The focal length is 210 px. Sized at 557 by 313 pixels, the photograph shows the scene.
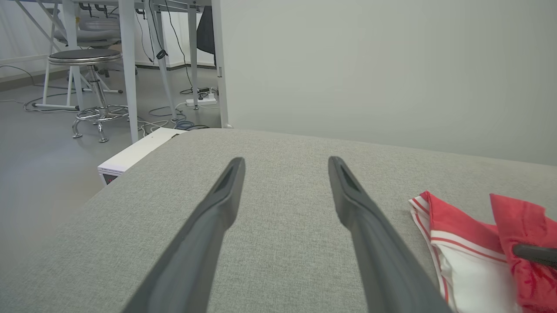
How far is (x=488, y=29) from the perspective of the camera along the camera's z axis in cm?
51.7

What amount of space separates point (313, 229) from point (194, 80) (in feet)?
5.04

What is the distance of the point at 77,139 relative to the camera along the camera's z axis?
4.024ft

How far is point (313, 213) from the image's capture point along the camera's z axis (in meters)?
0.29

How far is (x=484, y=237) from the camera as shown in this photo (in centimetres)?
23.7

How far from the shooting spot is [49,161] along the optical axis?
1.03 meters

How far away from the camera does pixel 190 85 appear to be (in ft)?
7.22

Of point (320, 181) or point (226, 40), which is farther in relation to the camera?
point (226, 40)

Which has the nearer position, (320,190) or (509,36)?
(320,190)

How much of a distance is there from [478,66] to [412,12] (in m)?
0.24

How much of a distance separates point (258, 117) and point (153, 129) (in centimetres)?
89.8

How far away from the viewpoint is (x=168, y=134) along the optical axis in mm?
922

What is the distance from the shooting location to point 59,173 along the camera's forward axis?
95.3cm

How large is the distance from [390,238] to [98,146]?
59.75 inches

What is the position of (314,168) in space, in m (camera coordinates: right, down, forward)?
(0.065, 0.034, 0.381)

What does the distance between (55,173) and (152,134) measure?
0.53 meters

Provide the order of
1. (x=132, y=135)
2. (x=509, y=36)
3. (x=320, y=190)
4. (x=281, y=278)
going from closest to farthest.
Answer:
(x=281, y=278) → (x=320, y=190) → (x=509, y=36) → (x=132, y=135)

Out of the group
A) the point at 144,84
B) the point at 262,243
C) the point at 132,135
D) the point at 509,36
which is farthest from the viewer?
the point at 144,84

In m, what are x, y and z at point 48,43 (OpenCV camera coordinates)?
(-2.161, -0.986, 1.855)

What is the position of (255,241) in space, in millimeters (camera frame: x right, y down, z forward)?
(-27, 112, 253)

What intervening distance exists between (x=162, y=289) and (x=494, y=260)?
32.9cm

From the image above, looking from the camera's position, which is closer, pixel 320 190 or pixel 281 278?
pixel 281 278

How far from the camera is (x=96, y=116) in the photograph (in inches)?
49.57
